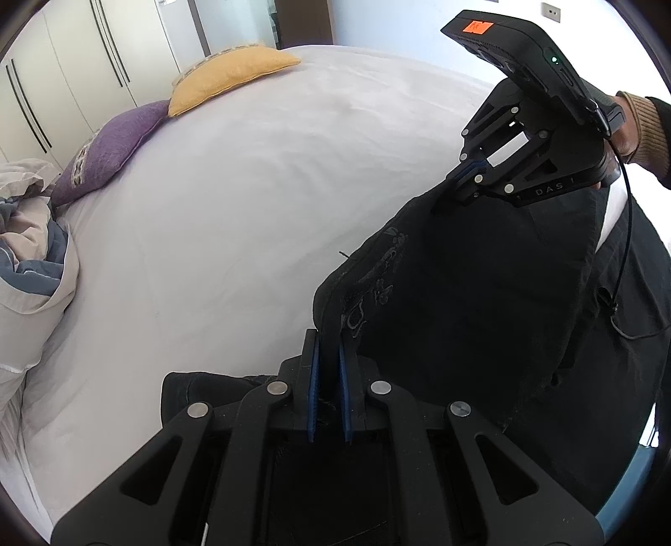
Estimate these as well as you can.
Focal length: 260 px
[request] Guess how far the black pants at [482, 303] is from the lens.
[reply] 19.6 cm.
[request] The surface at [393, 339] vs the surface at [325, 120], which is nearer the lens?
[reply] The surface at [393, 339].
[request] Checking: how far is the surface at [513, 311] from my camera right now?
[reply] 18.8 cm.
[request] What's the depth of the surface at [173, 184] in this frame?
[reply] 34.2 cm.
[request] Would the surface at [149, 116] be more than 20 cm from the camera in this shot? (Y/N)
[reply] Y.
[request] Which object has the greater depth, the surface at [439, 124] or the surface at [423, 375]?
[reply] The surface at [439, 124].
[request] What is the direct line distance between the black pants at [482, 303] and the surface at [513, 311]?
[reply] 3.3 cm.
